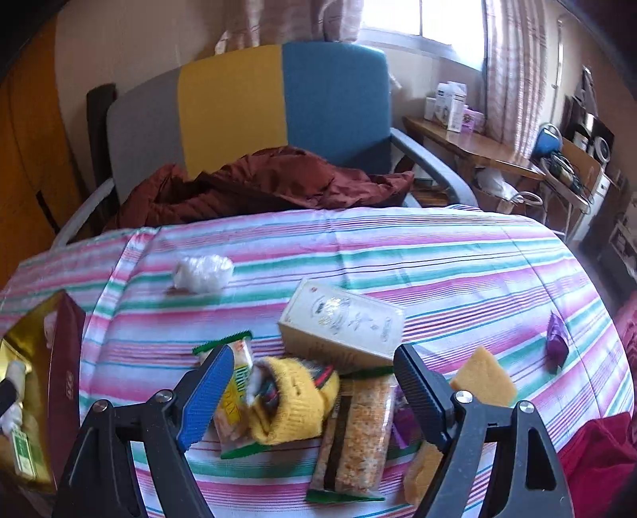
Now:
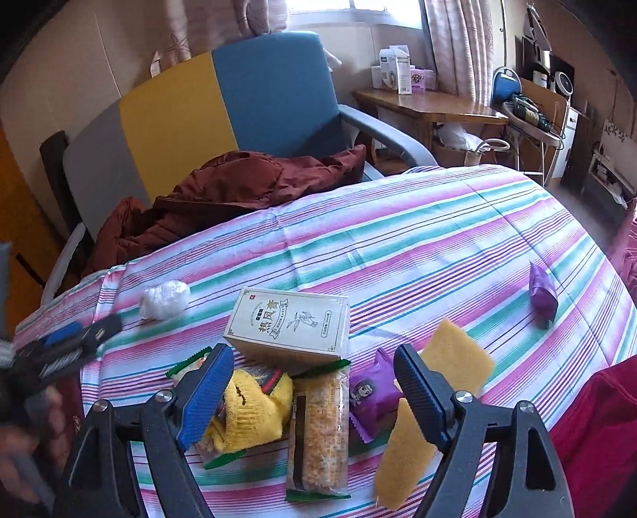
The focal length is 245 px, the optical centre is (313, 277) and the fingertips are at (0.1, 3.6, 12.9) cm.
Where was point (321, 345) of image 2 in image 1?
[380, 348]
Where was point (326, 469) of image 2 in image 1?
[366, 470]
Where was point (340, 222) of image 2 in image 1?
[391, 239]
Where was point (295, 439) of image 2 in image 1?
[333, 438]
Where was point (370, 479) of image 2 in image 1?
[395, 485]
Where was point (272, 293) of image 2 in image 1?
[334, 290]
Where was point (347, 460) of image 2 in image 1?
[385, 463]
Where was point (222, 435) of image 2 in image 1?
[265, 425]
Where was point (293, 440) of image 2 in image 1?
[329, 439]
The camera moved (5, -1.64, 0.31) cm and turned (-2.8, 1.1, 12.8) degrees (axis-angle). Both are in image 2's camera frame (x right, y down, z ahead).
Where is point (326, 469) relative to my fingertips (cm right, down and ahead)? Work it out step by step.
Match in image 1: (366, 470)
Lens distortion: too large to triangulate
Depth by eye ~ 12.4 cm
Right of the camera ~ 0.9 cm
Down from the camera ~ 12.6 cm
Offset = (right, down, depth) - fingertips = (0.9, 12.6, 12.4) - (0.1, 3.6, 12.9) = (0.8, 9.0, -0.5) cm
Would closing now pinch that exact spot? no
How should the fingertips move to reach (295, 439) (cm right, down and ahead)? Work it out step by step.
Match in image 1: (333, 438)
Lens distortion: too large to triangulate
Depth by eye ~ 15.5 cm
Right of the camera ~ -1.3 cm
Down from the camera ~ 12.2 cm
Offset = (right, down, depth) - fingertips = (-1.3, 12.2, 15.5) - (0.1, 3.6, 12.9) = (-1.4, 8.6, 2.6) cm
Would closing now pinch that exact spot? no
